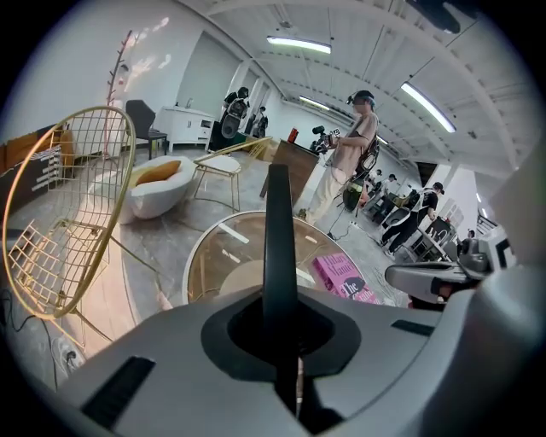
Estimate the camera's range to the surface at (177, 247). [metres] Reply in plain English.
Answer:
0.67 meters, roughly.
The surface at (340, 222) — depth in metres? Reply in plain English.
Answer:
Depth: 2.09 meters.
From this vantage point, how far off is the surface at (249, 117) in metres? Reply in plain English.
Answer:
Around 3.72 meters.
The surface at (359, 245) — depth in metres? Reply in plain English.
Answer:
1.68 meters, roughly.
Compare the depth of the surface at (158, 197) and the surface at (321, 205); which is closer to the camera? Reply in plain English.
Answer:
The surface at (158, 197) is nearer.
What's the length of the vector from the surface at (158, 197) to the surface at (321, 205) in metres? Reply in plain English.
Answer:
Roughly 1.36 meters.
